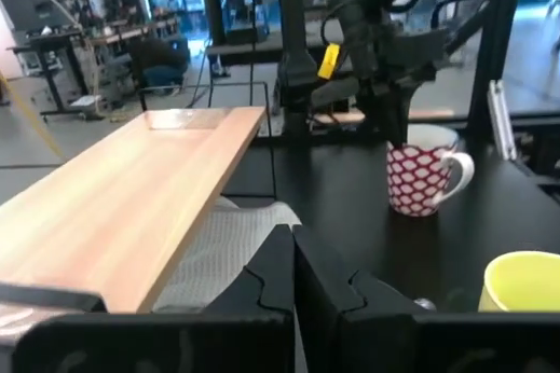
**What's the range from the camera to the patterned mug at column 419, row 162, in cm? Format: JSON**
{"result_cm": 42.8}

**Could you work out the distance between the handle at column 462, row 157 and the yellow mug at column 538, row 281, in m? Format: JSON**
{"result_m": 0.176}

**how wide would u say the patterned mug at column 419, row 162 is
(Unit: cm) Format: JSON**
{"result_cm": 10.8}

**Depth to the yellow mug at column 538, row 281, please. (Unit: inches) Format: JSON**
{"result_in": 10.5}

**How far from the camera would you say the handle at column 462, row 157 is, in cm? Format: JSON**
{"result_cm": 40.6}

